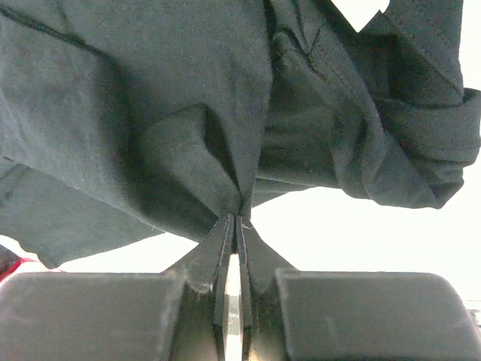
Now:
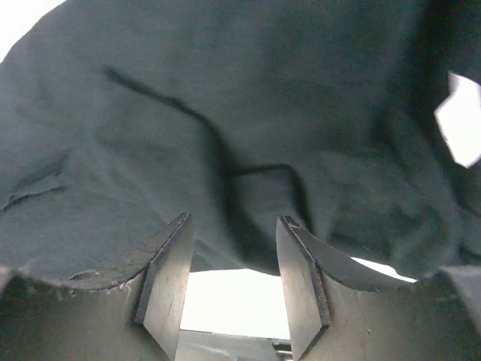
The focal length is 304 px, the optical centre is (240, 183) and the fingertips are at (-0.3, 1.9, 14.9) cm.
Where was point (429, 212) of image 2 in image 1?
[356, 112]
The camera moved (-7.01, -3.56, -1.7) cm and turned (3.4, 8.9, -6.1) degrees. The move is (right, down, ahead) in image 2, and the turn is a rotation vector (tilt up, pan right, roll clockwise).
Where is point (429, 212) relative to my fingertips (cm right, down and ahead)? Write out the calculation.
Match in image 1: (356, 112)
Lens distortion: small
Without the rotation = (356, 112) rotated by (-3.4, -8.9, 6.1) degrees = (309, 143)
Shift in x = 309 - 429 = -120 px
Pixels from centre = 309 - 240 = 69 px
Depth = (focal length * move right - pixels from centre * move ahead) / shift = (304 * (-7.01) - 69 * (-1.7)) / (-120) = (-2131.04 - (-117.3)) / (-120) = -2013.74 / (-120) = 16.8 cm
Right of the camera ≈ 10.6 cm
Down from the camera ≈ 1.6 cm
Offset = (right, down, depth) - fingertips = (10.6, 1.6, 16.8) - (-0.3, 1.9, 14.9) = (10.9, -0.3, 1.9) cm
Between the fingers? no
